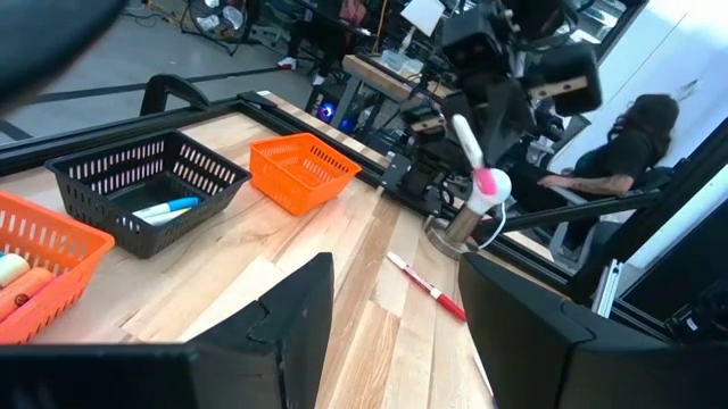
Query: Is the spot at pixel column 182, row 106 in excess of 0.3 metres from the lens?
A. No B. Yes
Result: B. Yes
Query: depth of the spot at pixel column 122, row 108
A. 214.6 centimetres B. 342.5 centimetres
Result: A. 214.6 centimetres
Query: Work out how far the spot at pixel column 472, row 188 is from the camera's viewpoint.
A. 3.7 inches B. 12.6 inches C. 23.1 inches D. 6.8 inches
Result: C. 23.1 inches
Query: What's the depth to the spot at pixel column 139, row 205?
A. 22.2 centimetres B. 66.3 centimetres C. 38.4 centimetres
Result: C. 38.4 centimetres
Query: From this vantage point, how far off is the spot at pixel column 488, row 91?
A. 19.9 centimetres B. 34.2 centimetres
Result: B. 34.2 centimetres
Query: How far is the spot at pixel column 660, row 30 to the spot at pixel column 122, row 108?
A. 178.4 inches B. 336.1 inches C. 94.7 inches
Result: A. 178.4 inches
